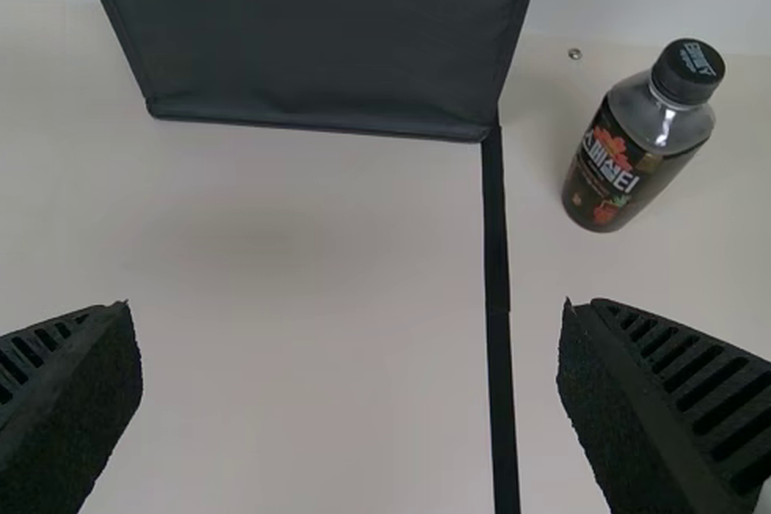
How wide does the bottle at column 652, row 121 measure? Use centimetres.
My estimate is 6.9 centimetres.

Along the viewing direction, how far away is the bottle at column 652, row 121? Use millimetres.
That's 395 millimetres.

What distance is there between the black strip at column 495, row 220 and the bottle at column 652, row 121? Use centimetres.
They're about 14.8 centimetres apart.

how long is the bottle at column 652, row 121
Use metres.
Around 0.164 metres, longest side.

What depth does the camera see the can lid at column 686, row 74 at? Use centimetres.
Its depth is about 36.7 centimetres.

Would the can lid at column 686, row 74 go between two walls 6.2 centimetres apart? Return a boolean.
True

